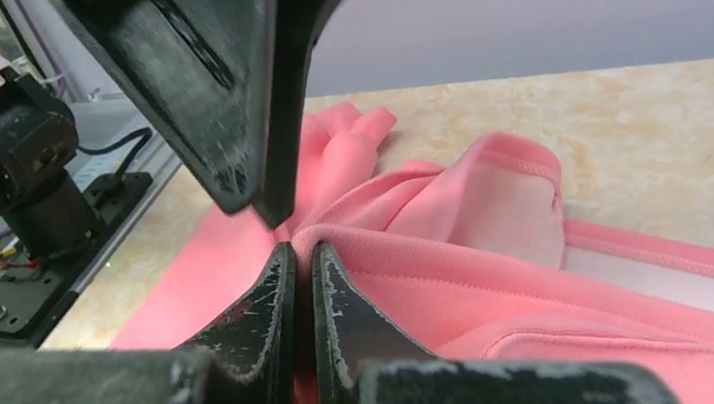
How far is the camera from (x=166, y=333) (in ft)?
1.035

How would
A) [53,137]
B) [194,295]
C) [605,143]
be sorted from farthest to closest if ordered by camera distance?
[605,143]
[53,137]
[194,295]

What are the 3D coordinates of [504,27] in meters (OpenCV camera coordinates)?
(0.155, -0.185, 0.545)

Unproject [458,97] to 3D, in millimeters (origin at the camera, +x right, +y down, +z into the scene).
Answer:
(99, -104, 512)

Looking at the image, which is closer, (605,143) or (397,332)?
(397,332)

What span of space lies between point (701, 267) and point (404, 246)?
0.232 m

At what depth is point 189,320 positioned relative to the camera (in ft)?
1.052

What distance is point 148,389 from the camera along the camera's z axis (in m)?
0.032

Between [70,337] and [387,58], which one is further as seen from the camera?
[387,58]

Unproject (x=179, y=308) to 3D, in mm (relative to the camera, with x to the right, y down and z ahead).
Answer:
(-117, 70, 331)

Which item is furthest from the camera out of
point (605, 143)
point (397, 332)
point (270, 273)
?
point (605, 143)

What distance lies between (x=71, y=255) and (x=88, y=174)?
0.155 meters

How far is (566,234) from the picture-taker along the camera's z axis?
338 mm

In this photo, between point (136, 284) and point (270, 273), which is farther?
point (136, 284)

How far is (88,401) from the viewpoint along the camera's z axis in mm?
31

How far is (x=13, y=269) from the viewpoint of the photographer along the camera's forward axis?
42.1cm

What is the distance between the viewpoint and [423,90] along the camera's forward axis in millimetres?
539

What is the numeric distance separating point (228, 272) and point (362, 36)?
0.348 m

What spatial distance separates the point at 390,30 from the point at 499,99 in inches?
6.23

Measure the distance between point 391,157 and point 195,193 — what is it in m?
0.187

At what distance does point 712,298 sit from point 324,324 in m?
0.276

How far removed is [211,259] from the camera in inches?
14.40

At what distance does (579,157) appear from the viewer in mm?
402
